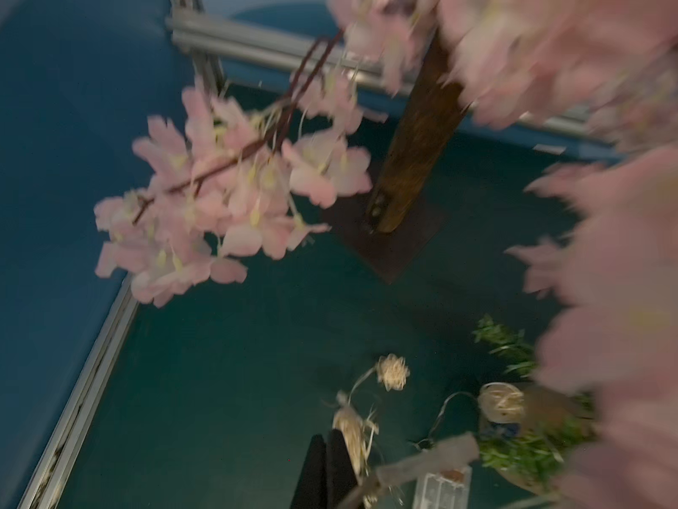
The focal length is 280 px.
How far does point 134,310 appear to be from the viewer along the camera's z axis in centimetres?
34.0

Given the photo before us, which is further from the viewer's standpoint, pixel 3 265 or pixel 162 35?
pixel 162 35

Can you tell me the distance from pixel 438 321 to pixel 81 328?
0.445 meters

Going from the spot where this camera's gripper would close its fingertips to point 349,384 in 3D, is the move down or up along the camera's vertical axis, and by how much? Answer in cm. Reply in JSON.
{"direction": "down", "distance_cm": 9.1}

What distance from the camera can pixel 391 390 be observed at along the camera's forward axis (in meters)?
0.338

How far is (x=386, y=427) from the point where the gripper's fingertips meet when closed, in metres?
0.273

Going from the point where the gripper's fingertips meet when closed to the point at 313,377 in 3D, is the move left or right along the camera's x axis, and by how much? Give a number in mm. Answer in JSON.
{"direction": "left", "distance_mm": 27}

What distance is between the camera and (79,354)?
12.60 inches

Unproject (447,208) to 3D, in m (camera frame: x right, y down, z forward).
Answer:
(0.160, -0.063, 0.435)

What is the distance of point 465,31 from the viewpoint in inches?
4.90

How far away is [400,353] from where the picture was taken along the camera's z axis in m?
0.354

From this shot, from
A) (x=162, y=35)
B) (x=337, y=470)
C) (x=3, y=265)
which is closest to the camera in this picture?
(x=337, y=470)

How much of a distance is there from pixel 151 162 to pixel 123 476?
328 millimetres

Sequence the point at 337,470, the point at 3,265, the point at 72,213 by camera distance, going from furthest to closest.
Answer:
the point at 72,213, the point at 3,265, the point at 337,470

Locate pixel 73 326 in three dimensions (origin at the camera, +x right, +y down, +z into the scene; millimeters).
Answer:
(-320, 80, 322)

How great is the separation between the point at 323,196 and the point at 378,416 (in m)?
0.272

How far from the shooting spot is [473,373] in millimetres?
355

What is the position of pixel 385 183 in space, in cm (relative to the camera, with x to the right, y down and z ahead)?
(5.3, -7.5, 33.7)

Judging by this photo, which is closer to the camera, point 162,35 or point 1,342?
point 1,342

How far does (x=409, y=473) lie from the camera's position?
0.074 meters

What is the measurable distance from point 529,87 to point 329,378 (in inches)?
12.05

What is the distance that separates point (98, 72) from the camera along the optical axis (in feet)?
0.988

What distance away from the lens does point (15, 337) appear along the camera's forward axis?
0.269 meters

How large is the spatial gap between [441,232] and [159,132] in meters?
0.365

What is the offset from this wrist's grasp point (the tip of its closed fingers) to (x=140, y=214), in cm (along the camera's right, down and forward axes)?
(-10.1, -7.5, 5.5)

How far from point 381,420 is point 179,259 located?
287 millimetres
